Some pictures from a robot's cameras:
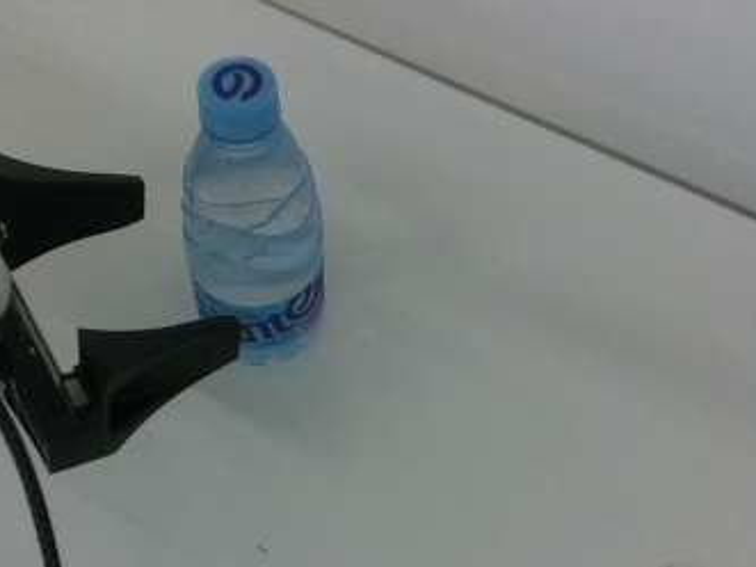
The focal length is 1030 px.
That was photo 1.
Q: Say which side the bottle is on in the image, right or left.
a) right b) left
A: b
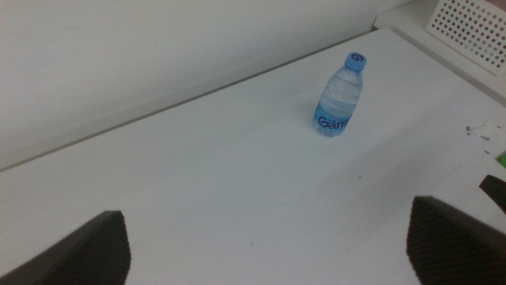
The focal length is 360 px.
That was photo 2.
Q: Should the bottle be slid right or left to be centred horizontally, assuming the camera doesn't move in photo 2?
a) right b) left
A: b
